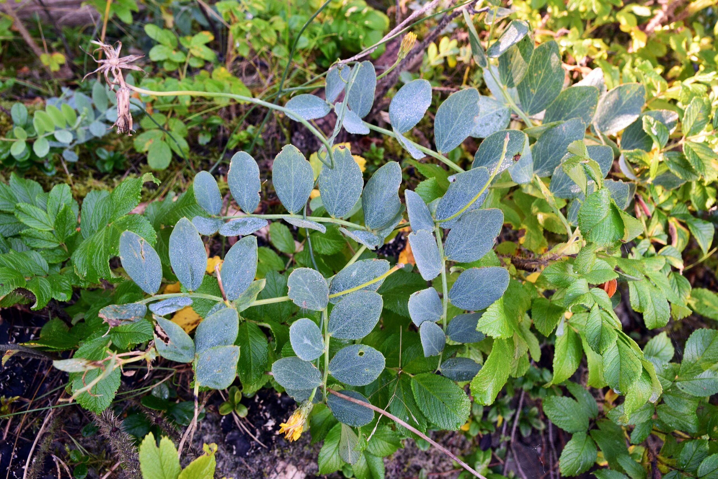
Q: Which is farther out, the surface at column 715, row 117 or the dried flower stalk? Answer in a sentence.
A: The surface at column 715, row 117 sits farther back.
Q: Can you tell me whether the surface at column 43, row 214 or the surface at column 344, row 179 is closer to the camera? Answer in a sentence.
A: The nearer one is the surface at column 344, row 179.
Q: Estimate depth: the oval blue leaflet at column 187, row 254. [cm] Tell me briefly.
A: Around 27.5 cm.
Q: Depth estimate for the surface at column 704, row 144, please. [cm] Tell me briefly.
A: 38.0 cm or so.
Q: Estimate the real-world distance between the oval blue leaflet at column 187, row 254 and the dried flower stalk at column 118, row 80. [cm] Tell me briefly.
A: Around 9.3 cm, point to point.
